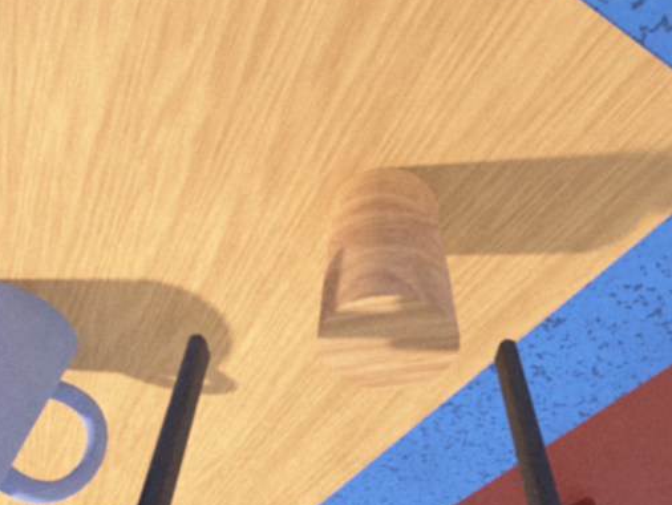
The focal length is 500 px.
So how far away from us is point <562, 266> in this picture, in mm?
The camera is 212 mm from point <562, 266>.
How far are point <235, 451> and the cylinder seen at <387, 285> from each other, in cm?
Close to 23.8 cm.
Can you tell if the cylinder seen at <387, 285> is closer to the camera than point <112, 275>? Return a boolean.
true
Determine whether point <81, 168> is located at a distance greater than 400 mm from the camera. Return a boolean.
false
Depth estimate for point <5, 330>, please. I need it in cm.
Looks like 22.3 cm.
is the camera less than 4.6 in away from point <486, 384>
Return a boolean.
false
